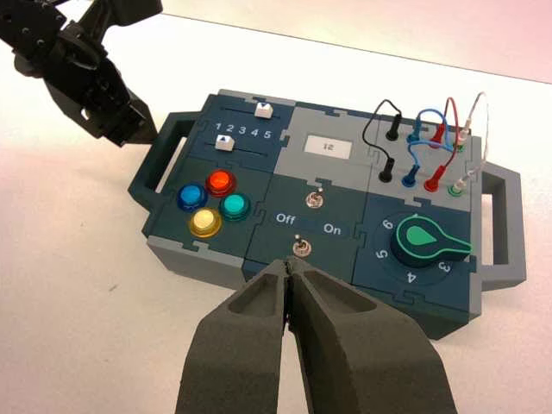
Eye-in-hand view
Of the point at x=168, y=147 and the toggle switch at x=300, y=248, which one is farther from the camera?
Options: the point at x=168, y=147 | the toggle switch at x=300, y=248
the point at x=168, y=147
If you measured from the camera, would the point at x=88, y=66 or the point at x=311, y=27 be closer?
Options: the point at x=88, y=66 | the point at x=311, y=27
the point at x=88, y=66
Find the distance between the toggle switch at x=300, y=248 and the point at x=254, y=28.
Options: 0.487 m | 0.682 m
0.487 m
Is the point at x=254, y=28 less than 0.36 m out from the lens?
Options: Yes | No
No
how far away is the point at x=119, y=343 from the camera in this shot
Options: 0.666 m | 0.154 m | 0.408 m | 0.250 m
0.408 m
Judging from the image, how far is the point at x=88, y=66 from the point at x=311, y=27?
Options: 0.224 m | 0.430 m
0.430 m
